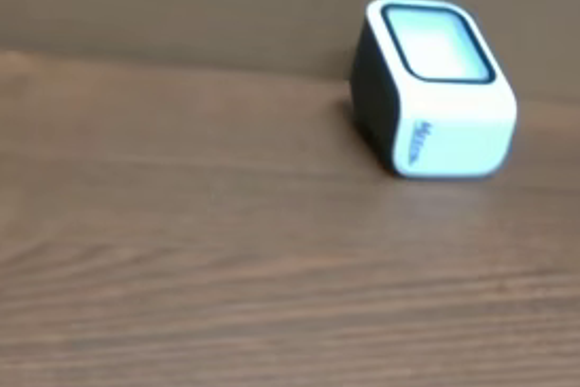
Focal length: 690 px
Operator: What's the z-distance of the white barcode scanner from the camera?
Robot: 45.8 cm
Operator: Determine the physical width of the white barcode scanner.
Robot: 11.5 cm
